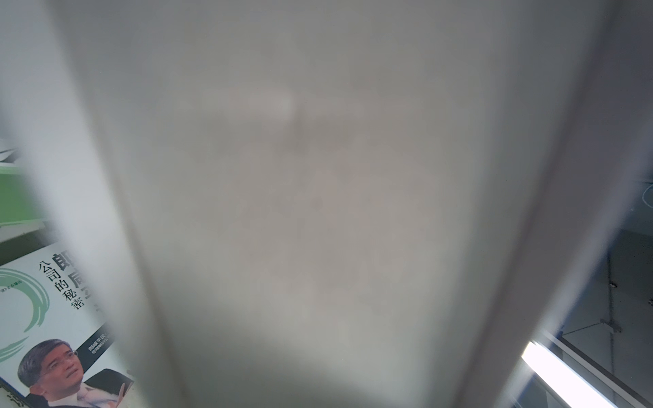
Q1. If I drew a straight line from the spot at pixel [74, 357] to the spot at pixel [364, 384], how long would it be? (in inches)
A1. Around 18.6 in.

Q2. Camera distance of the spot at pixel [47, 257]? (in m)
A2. About 0.375 m from the camera.

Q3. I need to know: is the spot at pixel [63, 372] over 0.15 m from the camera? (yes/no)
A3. Yes.

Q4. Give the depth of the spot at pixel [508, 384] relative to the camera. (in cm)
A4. It's about 13.1 cm away.

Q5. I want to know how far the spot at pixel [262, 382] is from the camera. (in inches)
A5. Its depth is about 2.8 in.

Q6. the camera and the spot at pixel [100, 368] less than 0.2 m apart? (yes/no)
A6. No.

